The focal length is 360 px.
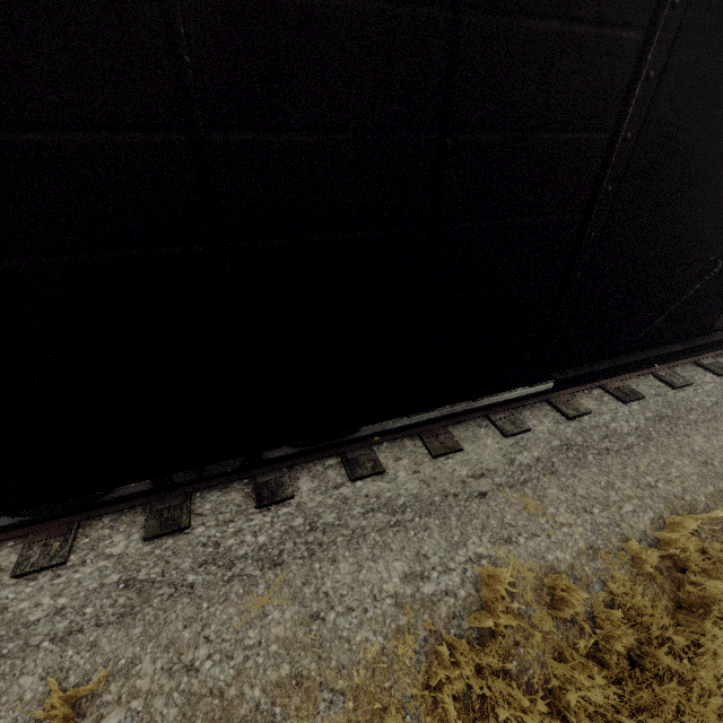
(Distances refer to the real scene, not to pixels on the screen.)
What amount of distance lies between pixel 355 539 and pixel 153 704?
1.90 m

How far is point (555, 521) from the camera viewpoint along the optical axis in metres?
3.85

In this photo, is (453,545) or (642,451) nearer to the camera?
(453,545)

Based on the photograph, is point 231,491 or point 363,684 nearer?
point 363,684

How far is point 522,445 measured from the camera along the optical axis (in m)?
4.54

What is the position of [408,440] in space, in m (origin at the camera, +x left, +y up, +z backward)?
(-0.59, -1.00, -4.58)

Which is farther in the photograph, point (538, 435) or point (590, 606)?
point (538, 435)

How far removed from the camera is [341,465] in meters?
4.23

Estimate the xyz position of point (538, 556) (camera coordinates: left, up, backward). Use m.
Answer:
(-1.74, -1.92, -3.55)

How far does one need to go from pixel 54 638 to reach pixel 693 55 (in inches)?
247

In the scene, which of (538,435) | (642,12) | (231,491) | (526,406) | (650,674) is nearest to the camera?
(642,12)

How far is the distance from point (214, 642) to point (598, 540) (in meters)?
3.74

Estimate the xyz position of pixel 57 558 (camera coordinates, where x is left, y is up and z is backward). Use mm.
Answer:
(2740, -1774, -3254)

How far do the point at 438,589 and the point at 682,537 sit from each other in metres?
2.50

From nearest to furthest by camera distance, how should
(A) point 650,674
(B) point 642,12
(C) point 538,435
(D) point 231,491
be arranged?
(B) point 642,12 → (A) point 650,674 → (D) point 231,491 → (C) point 538,435

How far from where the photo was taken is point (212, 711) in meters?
2.62

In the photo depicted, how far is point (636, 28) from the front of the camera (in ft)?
6.99

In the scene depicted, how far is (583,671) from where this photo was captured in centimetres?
297

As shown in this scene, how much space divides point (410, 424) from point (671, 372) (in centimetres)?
457

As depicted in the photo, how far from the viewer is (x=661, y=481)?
4285 millimetres

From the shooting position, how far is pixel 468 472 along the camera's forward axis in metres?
4.21

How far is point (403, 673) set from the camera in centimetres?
290

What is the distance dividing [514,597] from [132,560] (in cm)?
351
